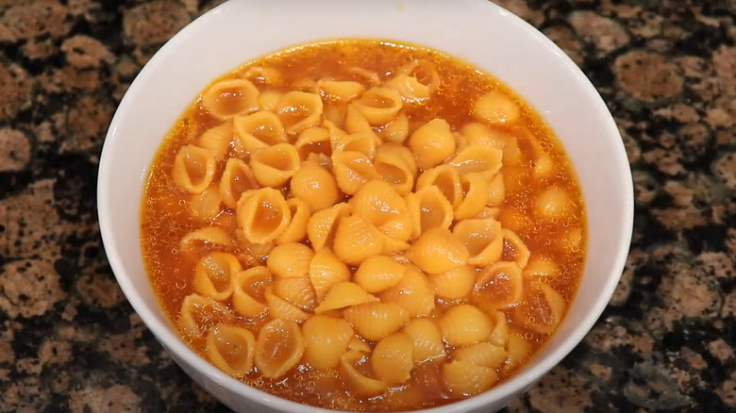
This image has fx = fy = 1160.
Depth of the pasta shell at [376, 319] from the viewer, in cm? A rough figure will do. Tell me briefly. The depth of the pasta shell at [376, 319] is 37 cm.
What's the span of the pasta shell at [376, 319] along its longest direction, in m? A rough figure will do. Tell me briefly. Judging from the image, the pasta shell at [376, 319] is about 0.02 m long.
